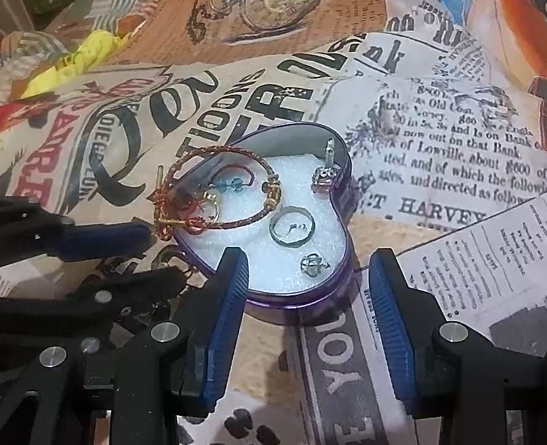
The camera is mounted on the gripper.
> depth from camera for pixel <226, 359>
[centimeters] Number only.
8.9
> What's the z-distance of pixel <490, 223> from the camera? [centimeters] Number only.
18.0
> In the actual world, pixel <272, 195> is how far from pixel <493, 149>? [centimeters] Number only.
13.5
> Under 40cm from the camera, pixel <272, 195>?
yes
> Judging by depth only, is pixel <319, 37> nearer to the viewer than pixel <493, 149>?
no
> Does the camera see pixel <398, 246> from a shorter distance than pixel <67, 86>?
yes
